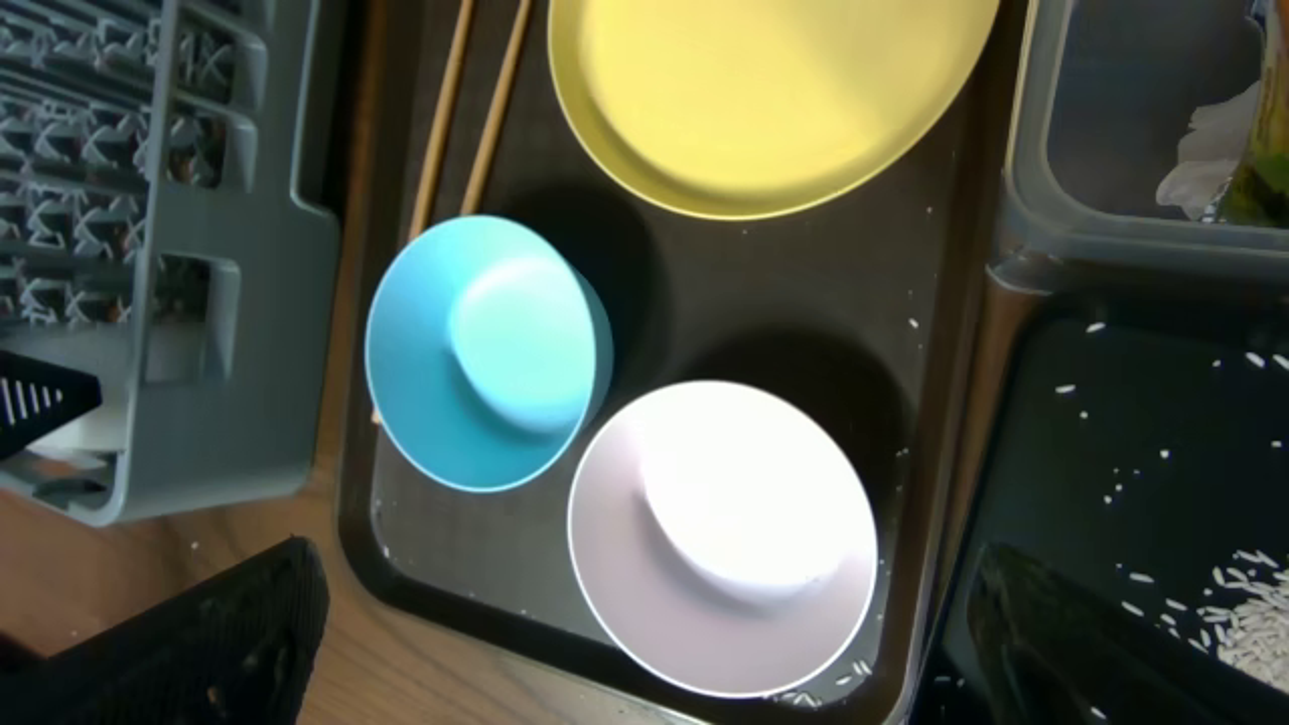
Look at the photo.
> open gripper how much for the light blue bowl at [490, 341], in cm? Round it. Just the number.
12
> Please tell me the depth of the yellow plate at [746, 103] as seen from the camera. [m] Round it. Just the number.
0.28
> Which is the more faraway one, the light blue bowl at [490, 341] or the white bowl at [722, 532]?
light blue bowl
